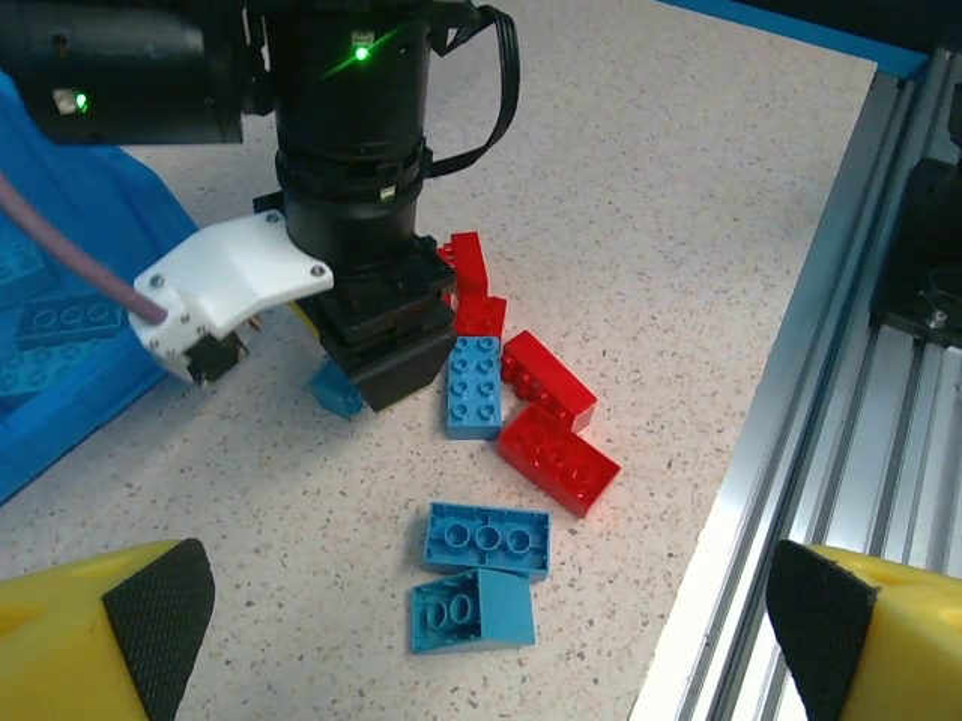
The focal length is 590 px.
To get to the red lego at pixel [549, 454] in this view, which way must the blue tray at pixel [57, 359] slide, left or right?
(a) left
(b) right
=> b
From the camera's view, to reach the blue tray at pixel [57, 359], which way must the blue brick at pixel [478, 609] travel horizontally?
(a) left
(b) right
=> a
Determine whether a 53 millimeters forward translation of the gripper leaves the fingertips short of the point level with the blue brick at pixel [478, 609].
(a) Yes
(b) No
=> a
